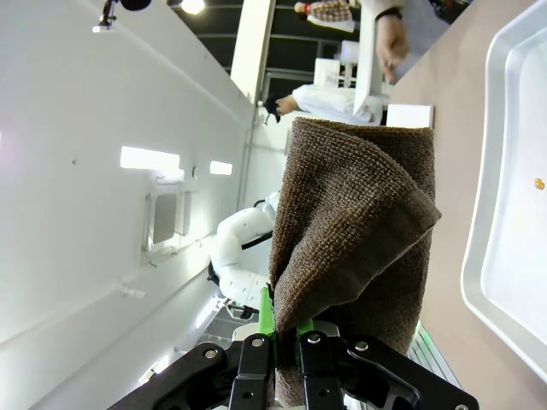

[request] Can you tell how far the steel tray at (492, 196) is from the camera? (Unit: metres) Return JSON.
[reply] {"answer_m": 0.33}
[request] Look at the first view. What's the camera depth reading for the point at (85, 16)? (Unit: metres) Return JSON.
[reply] {"answer_m": 1.58}
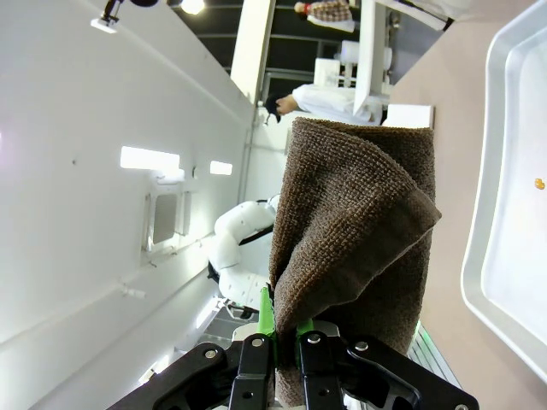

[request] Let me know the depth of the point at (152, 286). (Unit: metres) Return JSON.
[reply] {"answer_m": 3.02}
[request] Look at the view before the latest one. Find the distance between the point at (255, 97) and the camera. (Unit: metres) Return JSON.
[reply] {"answer_m": 5.46}
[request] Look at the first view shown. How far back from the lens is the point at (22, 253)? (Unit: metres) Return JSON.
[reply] {"answer_m": 1.41}
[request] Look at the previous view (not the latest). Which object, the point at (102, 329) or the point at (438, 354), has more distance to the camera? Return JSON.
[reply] {"answer": "point at (102, 329)"}
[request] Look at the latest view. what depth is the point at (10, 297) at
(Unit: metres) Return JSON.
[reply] {"answer_m": 1.29}
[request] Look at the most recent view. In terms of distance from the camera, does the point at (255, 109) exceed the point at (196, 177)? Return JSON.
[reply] {"answer": true}
